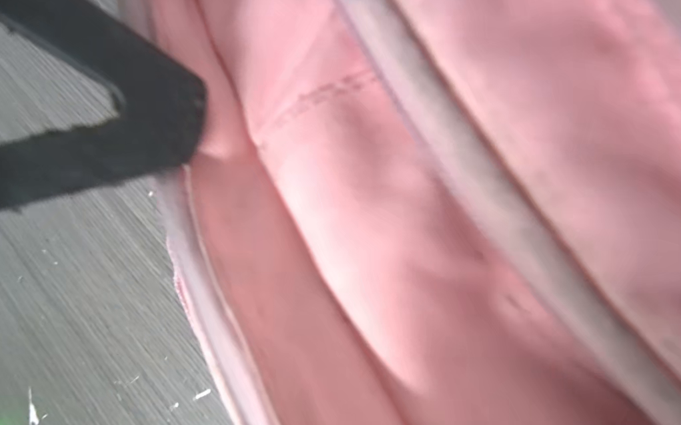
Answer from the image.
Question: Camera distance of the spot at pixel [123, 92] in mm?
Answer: Approximately 78mm

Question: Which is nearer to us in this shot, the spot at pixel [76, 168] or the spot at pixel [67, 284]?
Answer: The spot at pixel [76, 168]

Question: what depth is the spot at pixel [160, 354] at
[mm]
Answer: Approximately 186mm

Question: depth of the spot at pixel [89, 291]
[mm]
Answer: Approximately 208mm

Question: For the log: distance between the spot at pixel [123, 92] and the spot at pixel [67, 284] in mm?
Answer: Approximately 175mm

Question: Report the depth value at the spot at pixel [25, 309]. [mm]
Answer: Approximately 232mm

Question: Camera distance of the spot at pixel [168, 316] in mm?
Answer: Approximately 184mm

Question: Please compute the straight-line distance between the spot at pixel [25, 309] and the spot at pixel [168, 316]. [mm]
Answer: Approximately 107mm

